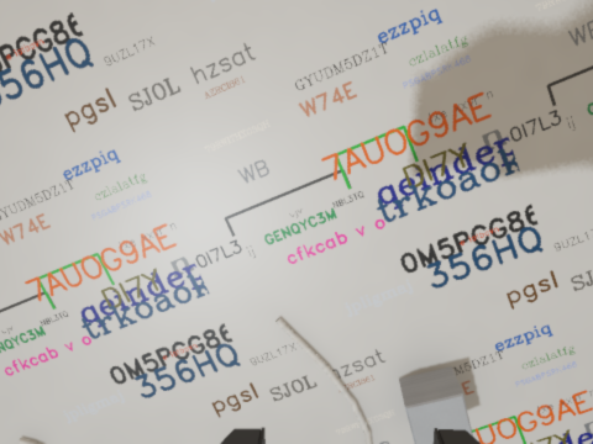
[INFO] camera depth of point (515, 68): 0.257 meters
[INFO] d(point (318, 53), the cube located at (434, 403)): 0.181 meters
[INFO] camera depth of point (246, 89): 0.269 meters
[INFO] Euclidean point (117, 48)–point (515, 68): 0.192 meters
[INFO] true distance point (260, 294) to point (161, 121): 0.102 meters
[INFO] Euclidean distance point (279, 133) to point (246, 89): 0.027 meters
[INFO] depth to the cube located at (434, 403): 0.267 meters
